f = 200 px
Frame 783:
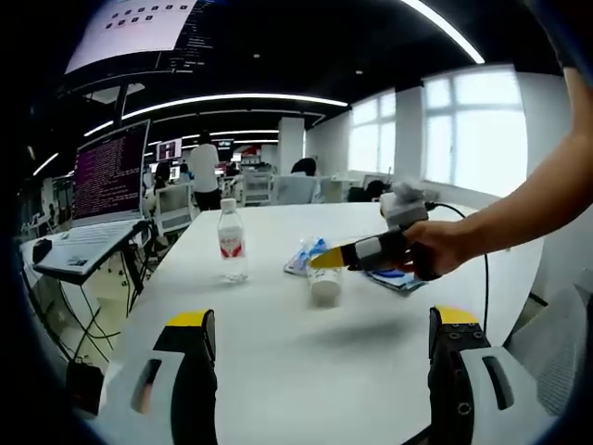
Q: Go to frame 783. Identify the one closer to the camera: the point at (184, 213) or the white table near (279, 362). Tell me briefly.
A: Looks like the white table near (279, 362).
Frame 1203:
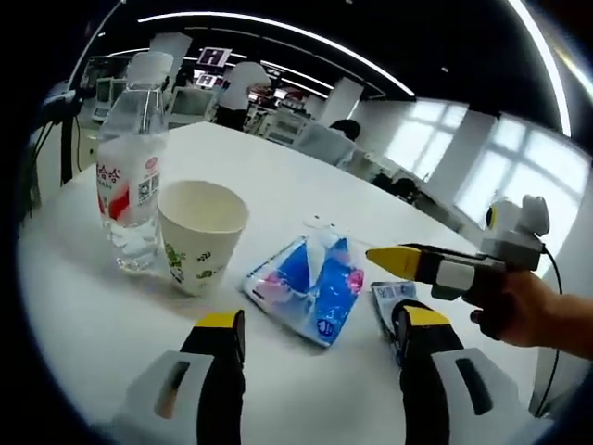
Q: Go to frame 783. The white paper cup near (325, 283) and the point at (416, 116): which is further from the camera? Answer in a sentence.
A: The point at (416, 116) lies farther out.
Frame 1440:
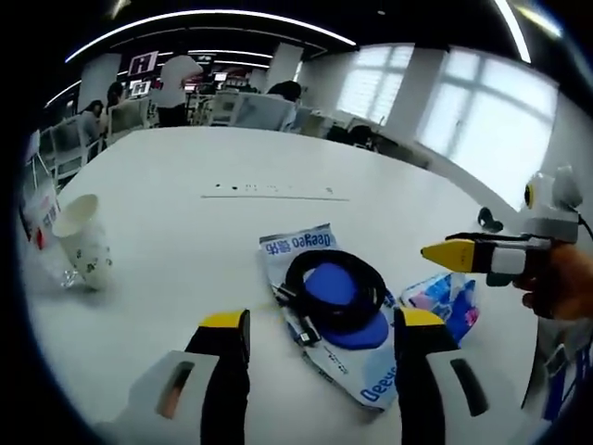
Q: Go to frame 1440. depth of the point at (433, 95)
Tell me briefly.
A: 74.3 in from the camera.
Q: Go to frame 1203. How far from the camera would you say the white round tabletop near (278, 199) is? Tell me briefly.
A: Estimated at 14.2 in.
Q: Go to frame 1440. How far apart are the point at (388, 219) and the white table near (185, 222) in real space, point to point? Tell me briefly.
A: About 14.6 in apart.
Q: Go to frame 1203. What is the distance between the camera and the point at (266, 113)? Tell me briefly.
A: Around 104.1 in.
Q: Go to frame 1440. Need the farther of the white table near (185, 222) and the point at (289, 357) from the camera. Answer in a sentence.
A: The white table near (185, 222) sits farther back.
